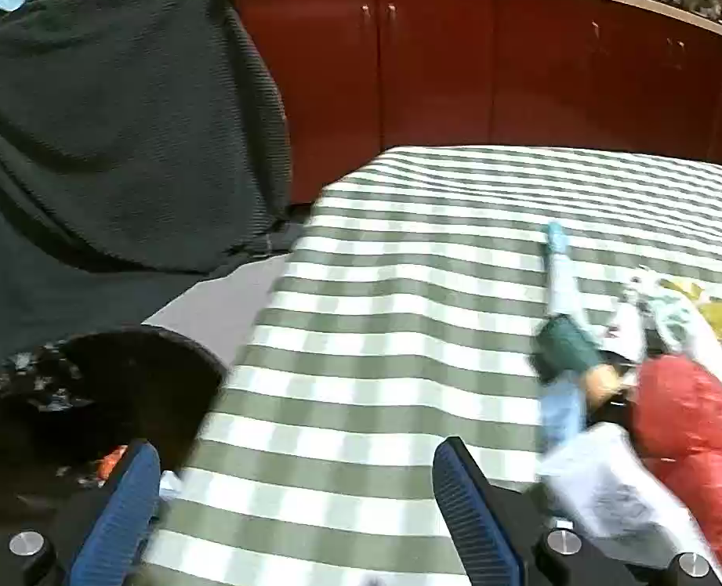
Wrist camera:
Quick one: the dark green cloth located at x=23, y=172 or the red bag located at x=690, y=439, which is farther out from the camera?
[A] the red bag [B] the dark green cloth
[B] the dark green cloth
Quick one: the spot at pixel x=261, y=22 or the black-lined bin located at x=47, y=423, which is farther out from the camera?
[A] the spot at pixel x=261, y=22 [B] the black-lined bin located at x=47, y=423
[A] the spot at pixel x=261, y=22
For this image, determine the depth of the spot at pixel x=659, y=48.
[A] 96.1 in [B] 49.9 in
[B] 49.9 in
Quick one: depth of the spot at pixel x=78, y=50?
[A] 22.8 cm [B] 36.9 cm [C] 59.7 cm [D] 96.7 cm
[D] 96.7 cm
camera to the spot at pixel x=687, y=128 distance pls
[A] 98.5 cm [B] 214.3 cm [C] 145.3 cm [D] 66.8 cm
[C] 145.3 cm
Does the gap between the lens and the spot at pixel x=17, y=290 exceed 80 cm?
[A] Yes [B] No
[A] Yes
